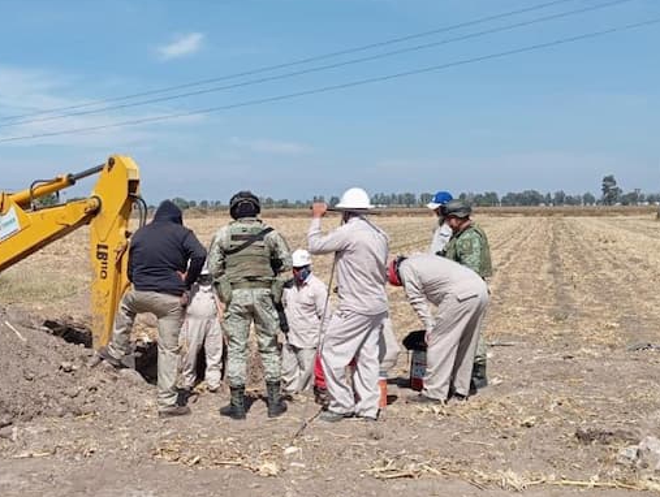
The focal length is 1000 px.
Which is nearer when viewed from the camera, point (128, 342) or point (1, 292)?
point (128, 342)

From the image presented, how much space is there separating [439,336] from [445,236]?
4.68 feet

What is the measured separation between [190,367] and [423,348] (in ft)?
7.87

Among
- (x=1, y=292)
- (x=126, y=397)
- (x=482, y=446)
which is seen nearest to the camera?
(x=482, y=446)

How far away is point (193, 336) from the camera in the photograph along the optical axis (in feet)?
33.0

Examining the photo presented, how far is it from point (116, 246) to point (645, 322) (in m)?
9.85

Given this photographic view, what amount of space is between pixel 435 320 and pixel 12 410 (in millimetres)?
4055

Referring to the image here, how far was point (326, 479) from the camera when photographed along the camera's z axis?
7.29 metres

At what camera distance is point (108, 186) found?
1029 cm

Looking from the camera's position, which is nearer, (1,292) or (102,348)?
(102,348)

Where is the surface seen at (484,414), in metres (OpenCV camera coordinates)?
(1.42, 1.53, 9.31)

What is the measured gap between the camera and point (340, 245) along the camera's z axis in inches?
360

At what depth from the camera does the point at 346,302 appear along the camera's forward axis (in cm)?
914

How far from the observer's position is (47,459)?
25.7 ft

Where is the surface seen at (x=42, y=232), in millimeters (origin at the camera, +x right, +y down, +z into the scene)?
(-3063, -172, 10459)

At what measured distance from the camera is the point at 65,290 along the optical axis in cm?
2091

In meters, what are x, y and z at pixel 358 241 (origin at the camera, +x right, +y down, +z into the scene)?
(0.26, -0.06, 9.14)

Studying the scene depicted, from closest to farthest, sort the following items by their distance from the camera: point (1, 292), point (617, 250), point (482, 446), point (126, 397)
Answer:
point (482, 446) < point (126, 397) < point (1, 292) < point (617, 250)

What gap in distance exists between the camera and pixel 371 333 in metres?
9.23

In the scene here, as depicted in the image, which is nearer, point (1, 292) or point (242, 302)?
point (242, 302)

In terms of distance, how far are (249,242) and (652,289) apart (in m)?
15.1

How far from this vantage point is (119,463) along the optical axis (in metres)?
7.65

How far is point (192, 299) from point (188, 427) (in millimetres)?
1456
